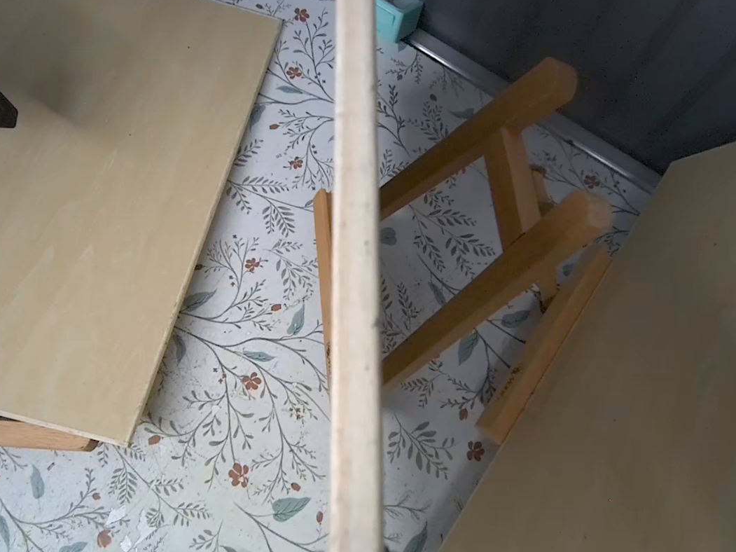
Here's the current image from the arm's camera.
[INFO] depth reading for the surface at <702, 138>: 487 mm.
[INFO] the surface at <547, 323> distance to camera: 407 mm.
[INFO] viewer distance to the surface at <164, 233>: 422 mm.
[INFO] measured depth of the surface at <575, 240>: 227 mm.
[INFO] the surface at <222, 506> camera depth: 383 mm.
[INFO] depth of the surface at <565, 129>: 537 mm.
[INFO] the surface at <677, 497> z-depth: 247 mm.
